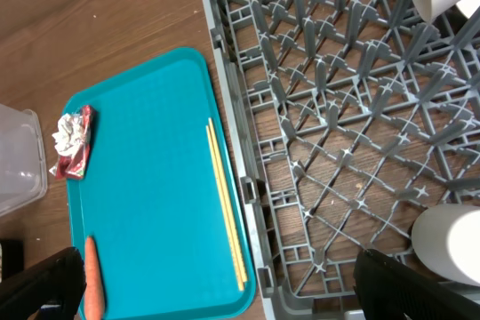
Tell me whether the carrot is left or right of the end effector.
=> left
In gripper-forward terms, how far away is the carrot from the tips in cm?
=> 23.7
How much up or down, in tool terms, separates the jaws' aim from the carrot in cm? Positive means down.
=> 31.8
